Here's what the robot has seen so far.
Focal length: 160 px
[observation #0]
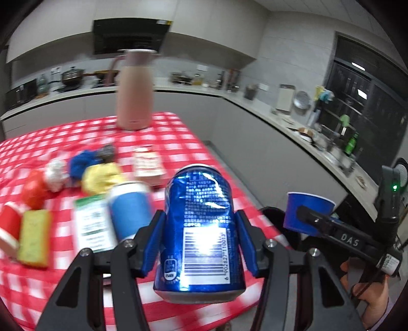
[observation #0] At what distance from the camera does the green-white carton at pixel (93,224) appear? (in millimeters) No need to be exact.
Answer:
168
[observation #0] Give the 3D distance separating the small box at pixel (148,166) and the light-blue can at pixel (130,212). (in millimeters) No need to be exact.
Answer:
132
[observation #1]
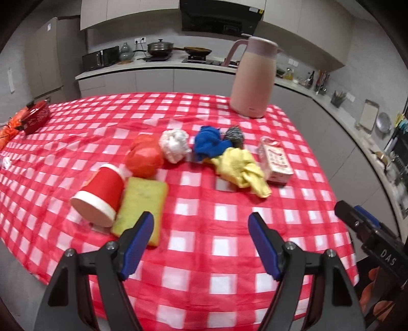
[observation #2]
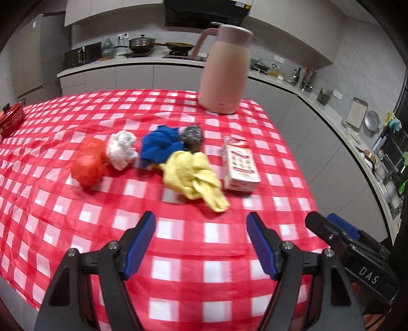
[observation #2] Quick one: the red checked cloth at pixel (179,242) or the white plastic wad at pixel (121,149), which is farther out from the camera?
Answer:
white plastic wad
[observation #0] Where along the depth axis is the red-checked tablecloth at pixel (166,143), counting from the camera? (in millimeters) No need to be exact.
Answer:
439
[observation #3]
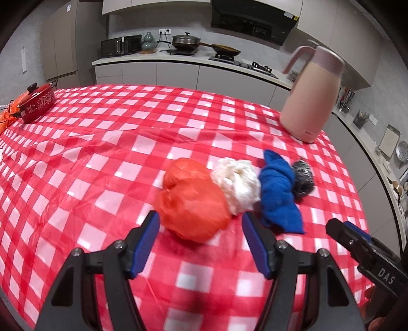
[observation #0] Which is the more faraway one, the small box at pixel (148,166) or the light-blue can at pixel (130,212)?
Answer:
small box
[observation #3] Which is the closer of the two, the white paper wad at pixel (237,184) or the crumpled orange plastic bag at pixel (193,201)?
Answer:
crumpled orange plastic bag
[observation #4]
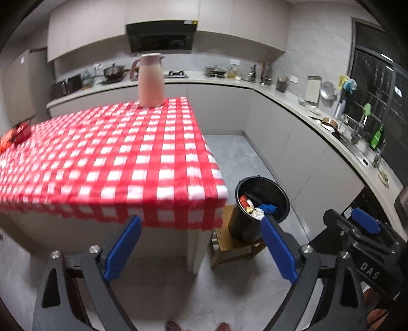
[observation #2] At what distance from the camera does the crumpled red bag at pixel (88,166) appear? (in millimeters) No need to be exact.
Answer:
177
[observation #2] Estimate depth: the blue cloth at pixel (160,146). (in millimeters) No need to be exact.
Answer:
240
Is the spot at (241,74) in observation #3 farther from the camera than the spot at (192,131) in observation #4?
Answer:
yep
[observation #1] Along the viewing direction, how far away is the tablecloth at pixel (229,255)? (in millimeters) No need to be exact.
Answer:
193
